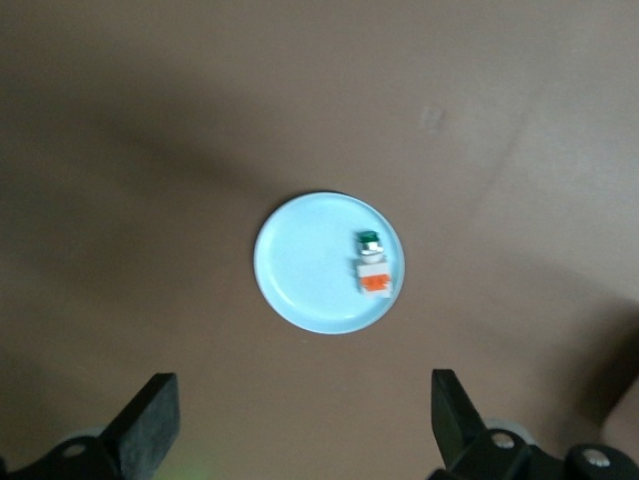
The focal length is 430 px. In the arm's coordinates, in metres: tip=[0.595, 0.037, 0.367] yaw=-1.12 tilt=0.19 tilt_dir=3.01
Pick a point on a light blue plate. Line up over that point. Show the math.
Light blue plate: pixel (304, 251)
Where the gripper would land: (357, 194)
Gap right in the image ≈ -0.067 m
Gap up in the image ≈ -0.073 m
Image right, in the arm's axes = (cos(yaw), sin(yaw)) = (cos(-1.12), sin(-1.12)) = (0.436, -0.900)
Image up, in the arm's axes = (-sin(yaw), cos(yaw)) = (0.900, 0.436)
Move = gap right × image right + gap up × image up = -0.067 × (0.436, -0.900) + (-0.073) × (0.900, 0.436) = (-0.095, 0.028) m
Goal = tip + move = (0.595, 0.037) + (-0.095, 0.028) = (0.500, 0.065) m
Length of the move = √((-0.095)² + 0.028²) = 0.099 m
Lined up to begin with (within 0.02 m)? 0.099 ≥ 0.02, so no
